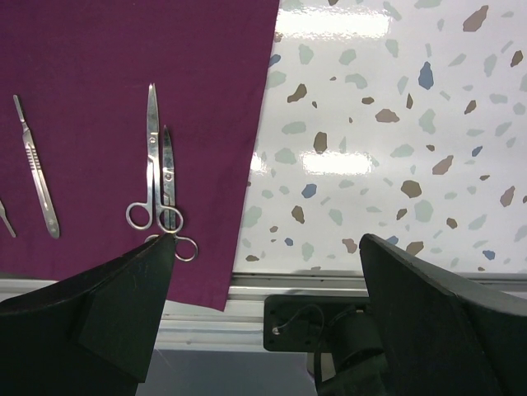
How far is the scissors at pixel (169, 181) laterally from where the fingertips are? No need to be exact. Left by 9 centimetres
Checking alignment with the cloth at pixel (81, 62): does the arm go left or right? Left
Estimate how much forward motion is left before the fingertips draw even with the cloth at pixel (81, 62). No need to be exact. 18 centimetres
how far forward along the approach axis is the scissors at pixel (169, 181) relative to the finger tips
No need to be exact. 12 centimetres
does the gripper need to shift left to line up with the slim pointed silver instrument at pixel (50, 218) Yes
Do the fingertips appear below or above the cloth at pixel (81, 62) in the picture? Below
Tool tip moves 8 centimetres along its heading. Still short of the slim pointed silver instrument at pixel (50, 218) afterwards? Yes
